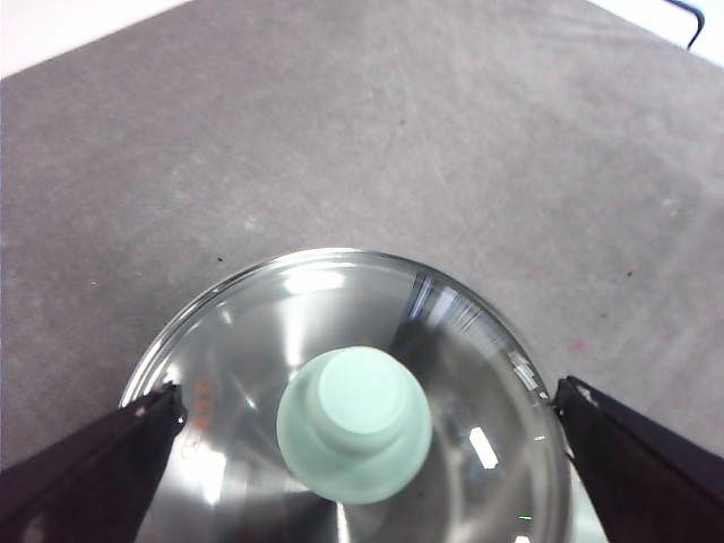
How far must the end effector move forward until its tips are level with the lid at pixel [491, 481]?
Roughly 4.7 cm
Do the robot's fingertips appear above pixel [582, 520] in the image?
Yes
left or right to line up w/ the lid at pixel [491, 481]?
Right
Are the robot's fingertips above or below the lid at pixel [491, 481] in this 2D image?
Above
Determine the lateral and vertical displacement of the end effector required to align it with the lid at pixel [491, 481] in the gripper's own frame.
Right by 4.4 cm and down by 6.9 cm
